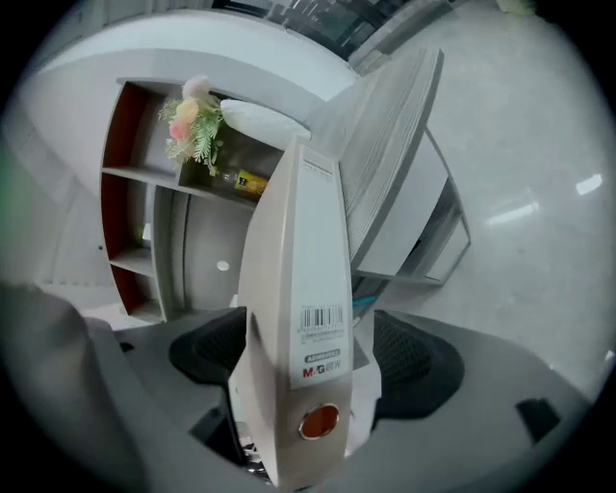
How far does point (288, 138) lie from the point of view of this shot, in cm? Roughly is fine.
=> That's 27 centimetres.
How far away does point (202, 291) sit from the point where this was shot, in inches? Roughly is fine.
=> Depth: 22 inches.
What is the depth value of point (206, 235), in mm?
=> About 478 millimetres from the camera.
